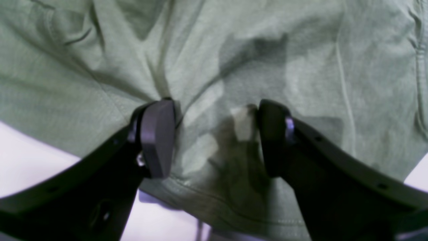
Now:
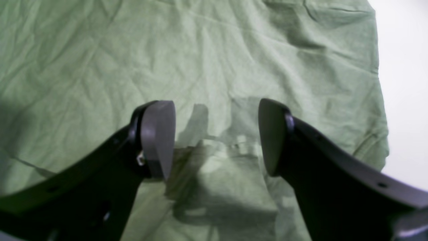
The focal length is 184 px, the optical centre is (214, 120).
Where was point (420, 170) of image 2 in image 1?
out of view
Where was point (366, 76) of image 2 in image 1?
out of view
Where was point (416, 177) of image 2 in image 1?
out of view
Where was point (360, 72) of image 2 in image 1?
out of view
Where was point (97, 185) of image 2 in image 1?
on the gripper
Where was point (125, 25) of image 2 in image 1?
out of view
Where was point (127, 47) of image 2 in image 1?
out of view
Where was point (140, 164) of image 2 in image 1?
on the gripper
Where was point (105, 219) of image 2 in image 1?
on the gripper
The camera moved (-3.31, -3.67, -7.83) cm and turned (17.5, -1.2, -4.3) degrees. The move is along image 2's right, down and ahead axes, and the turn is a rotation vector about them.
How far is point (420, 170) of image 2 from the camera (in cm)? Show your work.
In image 1: out of view, so can't triangulate
Estimated depth ≈ 20.7 cm
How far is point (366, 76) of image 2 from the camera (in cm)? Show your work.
In image 1: out of view, so can't triangulate
Estimated depth ≈ 21.7 cm
